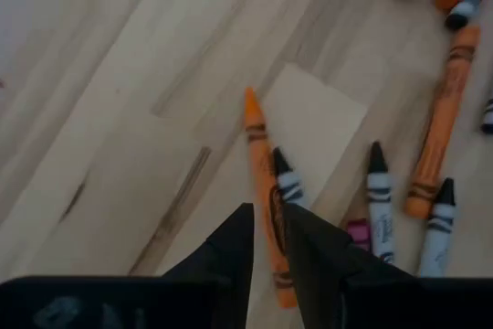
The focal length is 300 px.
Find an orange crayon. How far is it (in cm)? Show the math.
Location: (449, 91)
Edge pixels: (415, 217), (468, 26)
Size in pixels = √((468 − 415)² + (217 − 26)²) = 198 px
Real size ≈ 8.4 cm
Distance from the camera = focal length × real size / size in pixels = 300 × 8.4 / 198 = 12.7 cm
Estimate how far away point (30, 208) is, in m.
0.129
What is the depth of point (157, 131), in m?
0.131
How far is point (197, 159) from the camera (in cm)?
13.0
